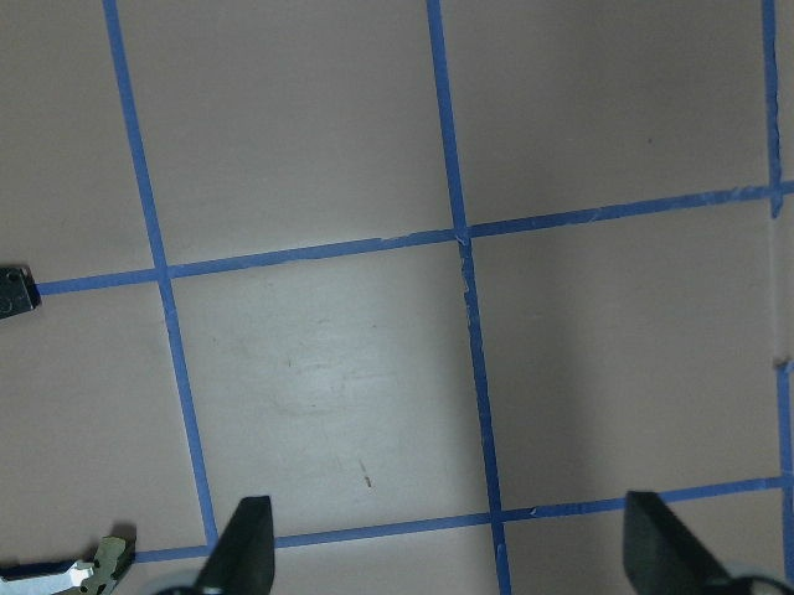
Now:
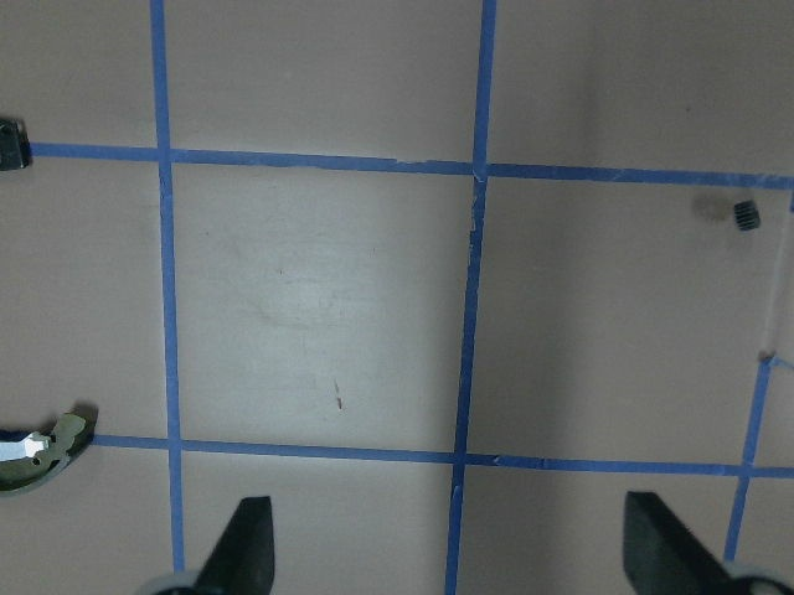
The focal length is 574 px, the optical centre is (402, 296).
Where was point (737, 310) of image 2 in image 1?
[742, 322]
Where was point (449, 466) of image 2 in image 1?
[488, 527]
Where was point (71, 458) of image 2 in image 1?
[116, 580]
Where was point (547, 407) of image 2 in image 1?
[574, 450]
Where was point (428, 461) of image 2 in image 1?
[466, 525]
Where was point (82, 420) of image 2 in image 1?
[122, 541]
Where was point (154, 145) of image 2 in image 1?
[152, 266]
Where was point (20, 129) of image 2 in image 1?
[25, 274]
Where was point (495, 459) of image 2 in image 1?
[532, 511]
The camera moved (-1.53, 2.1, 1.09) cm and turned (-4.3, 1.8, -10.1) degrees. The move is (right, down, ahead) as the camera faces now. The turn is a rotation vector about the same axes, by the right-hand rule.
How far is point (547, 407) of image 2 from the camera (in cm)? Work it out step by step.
In image 1: (574, 450)
Lens distortion: small
Without the rotation = (574, 450) rotated by (4.3, -1.8, 10.1) degrees = (527, 429)
Disparity in y = 429 − 407 = 22 px
Pixels from centre = 429 − 296 = 133 px
Depth = (focal length × move down − pixels from centre × move ahead) ÷ disparity = (574 × 2.1 − 133 × 1.09) ÷ 22 = (1205.4 − 144.97) ÷ 22 = 1060.43 ÷ 22 = 48.2 cm
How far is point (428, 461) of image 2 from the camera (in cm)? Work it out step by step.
In image 1: (466, 525)
Lens distortion: small
Without the rotation = (466, 525) rotated by (4.3, -1.8, 10.1) degrees = (410, 482)
Disparity in y = 482 − 461 = 21 px
Pixels from centre = 482 − 296 = 186 px
Depth = (focal length × move down − pixels from centre × move ahead) ÷ disparity = (574 × 2.1 − 186 × 1.09) ÷ 21 = (1205.4 − 202.74) ÷ 21 = 1002.66 ÷ 21 = 47.7 cm
